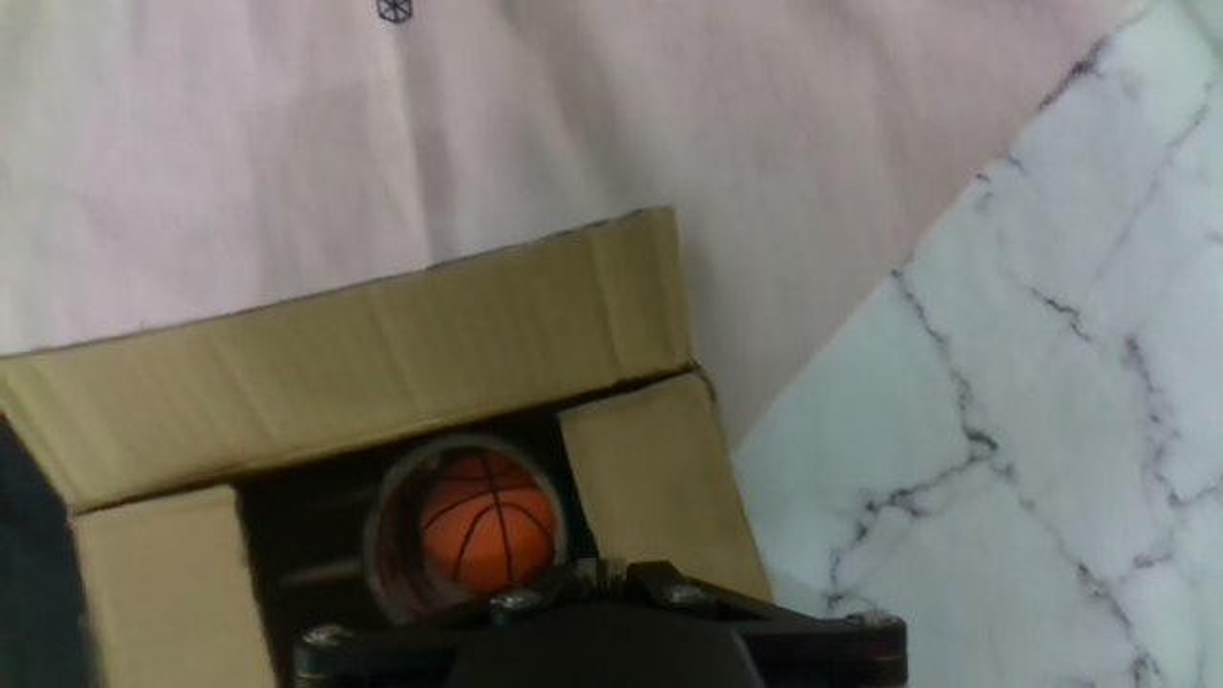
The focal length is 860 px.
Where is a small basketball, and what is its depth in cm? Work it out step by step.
Pixel: (486, 509)
Endpoints: (429, 557), (540, 489)
Apparent size = sqrt((540 - 429)^2 + (557 - 489)^2) = 130 px
Real size: about 5.5 cm
Distance from the camera = focal length * real size / apparent size = 860 * 5.5 / 130 = 36.4 cm
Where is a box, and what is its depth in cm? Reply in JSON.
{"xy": [159, 417], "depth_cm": 25.5}
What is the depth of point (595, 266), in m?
0.249
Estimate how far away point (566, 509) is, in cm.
35.0
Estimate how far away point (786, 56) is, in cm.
41.6
